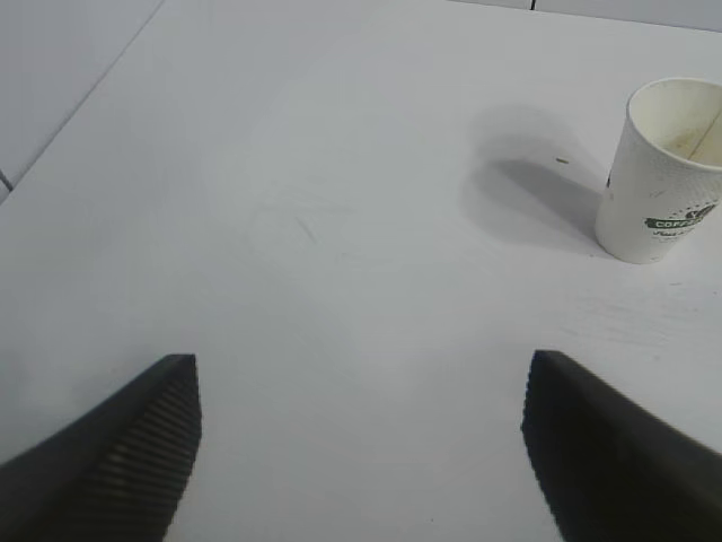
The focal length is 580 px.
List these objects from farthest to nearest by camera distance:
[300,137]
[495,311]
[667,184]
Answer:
[300,137] → [495,311] → [667,184]

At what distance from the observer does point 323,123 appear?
21.26 inches

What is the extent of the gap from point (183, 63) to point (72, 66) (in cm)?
10.2

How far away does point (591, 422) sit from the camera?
9.5cm

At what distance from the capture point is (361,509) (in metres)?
0.33

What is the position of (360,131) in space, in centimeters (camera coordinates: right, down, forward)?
(-0.7, -11.4, 53.3)

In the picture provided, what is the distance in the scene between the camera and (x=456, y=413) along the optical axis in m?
0.37

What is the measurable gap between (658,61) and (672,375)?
1.198 feet

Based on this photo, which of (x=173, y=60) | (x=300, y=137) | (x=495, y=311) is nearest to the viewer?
(x=495, y=311)

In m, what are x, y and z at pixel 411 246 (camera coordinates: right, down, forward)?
(0.033, -0.007, 0.450)

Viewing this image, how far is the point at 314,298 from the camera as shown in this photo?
1.381ft

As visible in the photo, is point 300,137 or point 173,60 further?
point 173,60

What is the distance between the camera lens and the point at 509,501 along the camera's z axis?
0.33 m

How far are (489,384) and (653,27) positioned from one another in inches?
18.83

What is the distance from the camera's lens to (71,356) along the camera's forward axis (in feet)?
1.29

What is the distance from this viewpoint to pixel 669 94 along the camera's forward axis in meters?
0.39

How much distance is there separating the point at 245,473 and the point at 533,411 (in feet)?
0.88

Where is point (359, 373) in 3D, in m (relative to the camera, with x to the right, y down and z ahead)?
(-0.006, 0.077, 0.384)

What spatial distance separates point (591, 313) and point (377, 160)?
0.22 metres

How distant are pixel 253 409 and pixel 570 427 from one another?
29.6cm

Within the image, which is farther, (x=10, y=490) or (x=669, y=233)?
(x=669, y=233)

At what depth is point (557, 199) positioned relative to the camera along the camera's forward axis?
0.48 meters

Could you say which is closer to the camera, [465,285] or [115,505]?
[115,505]
